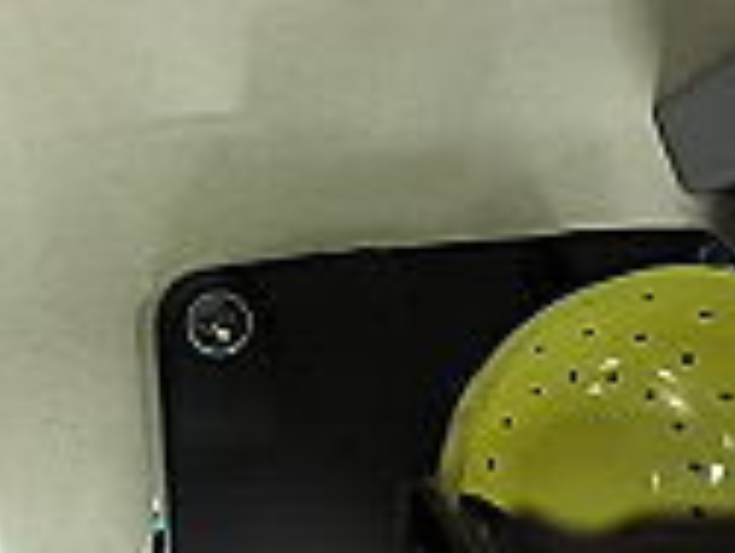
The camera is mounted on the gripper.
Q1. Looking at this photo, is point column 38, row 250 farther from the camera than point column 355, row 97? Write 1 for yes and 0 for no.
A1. 0

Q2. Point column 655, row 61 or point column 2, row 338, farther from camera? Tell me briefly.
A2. Probably point column 655, row 61.

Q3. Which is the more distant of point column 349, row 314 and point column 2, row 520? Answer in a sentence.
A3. Point column 2, row 520 is the more distant one.

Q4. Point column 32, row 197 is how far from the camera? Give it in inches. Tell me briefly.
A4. About 28.2 inches.

